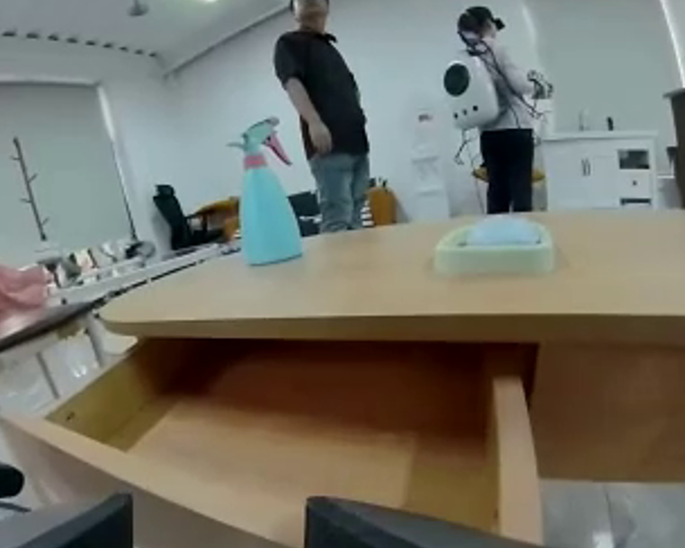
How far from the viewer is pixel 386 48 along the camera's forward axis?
3.120 meters

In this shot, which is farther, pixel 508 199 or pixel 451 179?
pixel 451 179

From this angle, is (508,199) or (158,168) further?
(158,168)

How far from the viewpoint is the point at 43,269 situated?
188.2 centimetres

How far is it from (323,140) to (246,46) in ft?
9.638

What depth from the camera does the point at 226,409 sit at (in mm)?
280

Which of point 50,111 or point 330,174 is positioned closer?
point 330,174

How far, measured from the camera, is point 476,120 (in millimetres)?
1933

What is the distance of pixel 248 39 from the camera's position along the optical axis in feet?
11.165

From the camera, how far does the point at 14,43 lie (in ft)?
6.193

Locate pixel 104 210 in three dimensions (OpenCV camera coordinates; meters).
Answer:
(-2.413, -0.764, 2.966)

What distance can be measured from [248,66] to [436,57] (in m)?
1.921

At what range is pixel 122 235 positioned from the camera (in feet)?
10.376

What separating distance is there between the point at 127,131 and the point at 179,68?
46.07 inches

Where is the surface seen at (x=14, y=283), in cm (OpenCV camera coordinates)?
(-231.2, -3.0, 169.3)

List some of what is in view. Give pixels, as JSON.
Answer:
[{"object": "drawer", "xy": [296, 411]}]

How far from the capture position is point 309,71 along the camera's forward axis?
144.9 centimetres

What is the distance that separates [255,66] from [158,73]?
4.260 ft
